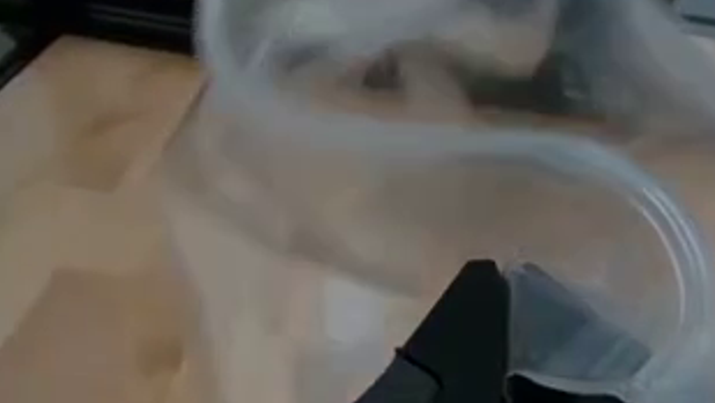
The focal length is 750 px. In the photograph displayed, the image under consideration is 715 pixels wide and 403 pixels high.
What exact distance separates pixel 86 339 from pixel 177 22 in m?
0.30

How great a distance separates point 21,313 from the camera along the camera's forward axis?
1.300 feet

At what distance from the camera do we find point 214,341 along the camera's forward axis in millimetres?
388

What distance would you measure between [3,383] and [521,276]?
332 mm

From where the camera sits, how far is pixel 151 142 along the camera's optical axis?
507mm

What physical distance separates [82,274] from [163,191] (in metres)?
0.07

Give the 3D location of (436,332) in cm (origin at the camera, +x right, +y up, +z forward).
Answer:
(0.9, -1.4, 8.1)

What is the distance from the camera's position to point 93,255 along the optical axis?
1.403 ft

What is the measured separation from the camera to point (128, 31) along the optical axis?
0.60 metres

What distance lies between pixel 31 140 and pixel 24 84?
68 millimetres

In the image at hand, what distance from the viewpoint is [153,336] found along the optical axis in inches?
15.32

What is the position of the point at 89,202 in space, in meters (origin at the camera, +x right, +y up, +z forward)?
(-0.158, 0.000, 0.461)

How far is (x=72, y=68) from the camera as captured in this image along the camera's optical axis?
1.862ft

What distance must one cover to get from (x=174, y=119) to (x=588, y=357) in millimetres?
484

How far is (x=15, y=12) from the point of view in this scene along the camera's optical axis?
0.60 m

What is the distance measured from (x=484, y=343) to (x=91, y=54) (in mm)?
563

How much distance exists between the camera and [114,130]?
0.52m

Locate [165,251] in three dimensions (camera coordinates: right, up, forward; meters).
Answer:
(-0.106, -0.027, 0.434)
